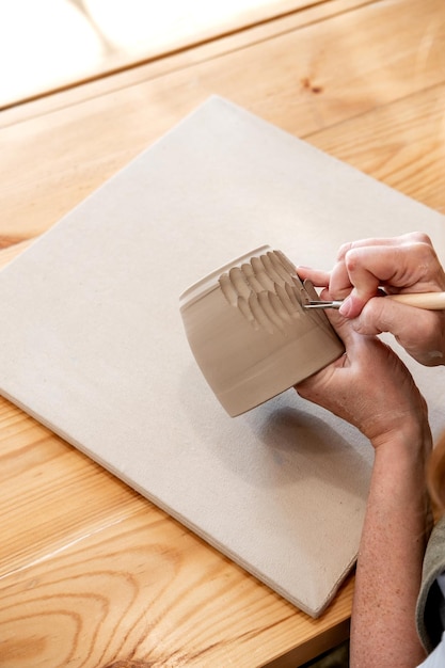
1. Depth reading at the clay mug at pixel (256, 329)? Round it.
82 centimeters
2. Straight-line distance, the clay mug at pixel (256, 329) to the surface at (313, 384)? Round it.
5 centimeters
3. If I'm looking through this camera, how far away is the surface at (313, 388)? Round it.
84 centimeters
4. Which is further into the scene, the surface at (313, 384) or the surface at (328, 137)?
the surface at (328, 137)
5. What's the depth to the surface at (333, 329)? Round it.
85 centimeters
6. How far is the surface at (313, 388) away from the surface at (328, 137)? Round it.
27 centimeters
